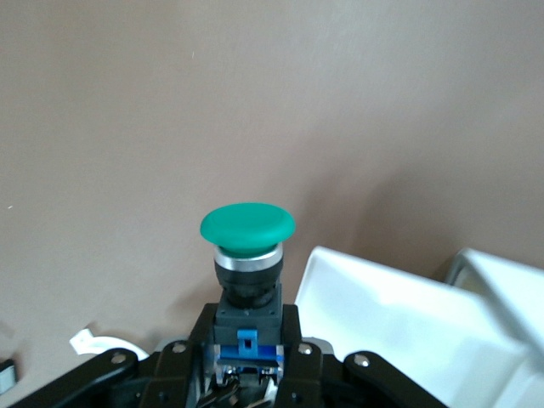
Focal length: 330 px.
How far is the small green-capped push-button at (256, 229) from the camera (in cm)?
13.5
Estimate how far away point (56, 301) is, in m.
0.468
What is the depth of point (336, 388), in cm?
10.5
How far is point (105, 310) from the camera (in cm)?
45.4
